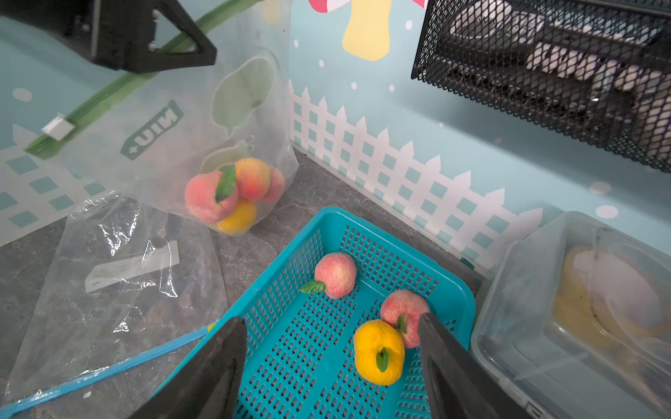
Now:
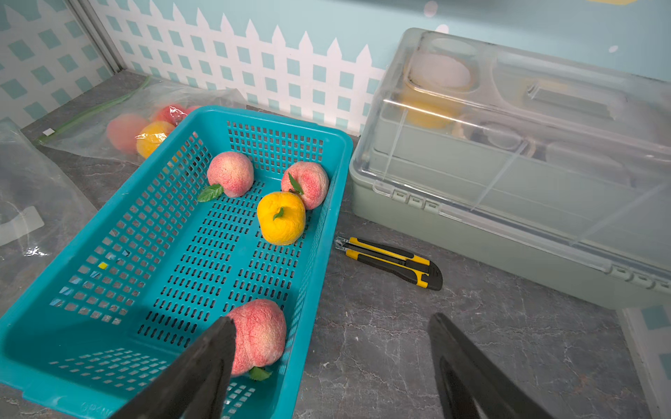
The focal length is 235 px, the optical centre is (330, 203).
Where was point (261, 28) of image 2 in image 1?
[395, 137]
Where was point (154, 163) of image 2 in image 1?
[284, 260]
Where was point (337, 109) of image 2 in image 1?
[444, 224]
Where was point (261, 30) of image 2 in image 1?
[394, 139]
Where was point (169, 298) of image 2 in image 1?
[255, 392]
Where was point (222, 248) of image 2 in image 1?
[311, 352]
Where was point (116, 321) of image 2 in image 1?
hidden
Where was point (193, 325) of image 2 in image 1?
out of view
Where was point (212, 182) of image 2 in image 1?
[317, 278]
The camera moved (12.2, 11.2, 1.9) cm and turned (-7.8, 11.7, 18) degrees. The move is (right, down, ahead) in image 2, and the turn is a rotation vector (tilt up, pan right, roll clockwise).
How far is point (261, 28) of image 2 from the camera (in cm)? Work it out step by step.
Match in image 1: (395, 137)
Lens distortion: small, but non-square pixels can throw off triangulation
Depth ≈ 48.0 cm
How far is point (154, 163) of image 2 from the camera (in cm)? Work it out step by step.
Match in image 1: (284, 260)
Lens distortion: small
Without the rotation = (284, 260) rotated by (7.8, -11.7, -18) degrees = (250, 249)
Disparity in x = 250 − 154 = 96 px
Pixels from centre = 250 − 330 = -80 px
Depth = (focal length × move right − pixels from centre × move ahead) / disparity = (235 × 12.2 − (-80) × 1.9) / 96 = (2867 − (-152)) / 96 = 3019 / 96 = 31.4 cm
